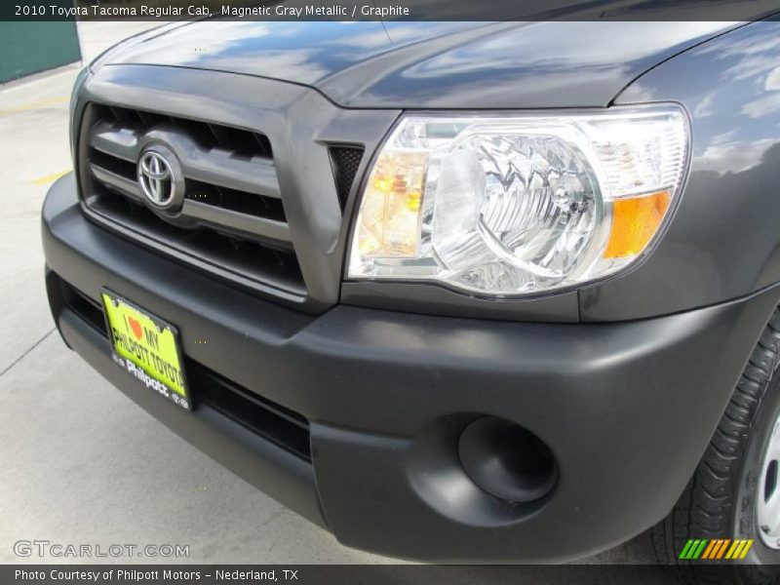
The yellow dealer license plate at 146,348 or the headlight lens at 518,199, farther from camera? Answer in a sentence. Between the yellow dealer license plate at 146,348 and the headlight lens at 518,199, the object deeper in the scene is the yellow dealer license plate.
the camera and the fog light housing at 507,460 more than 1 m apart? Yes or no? yes
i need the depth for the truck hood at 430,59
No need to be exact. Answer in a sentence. From the lens, the truck hood at 430,59 is about 1.9 m away.
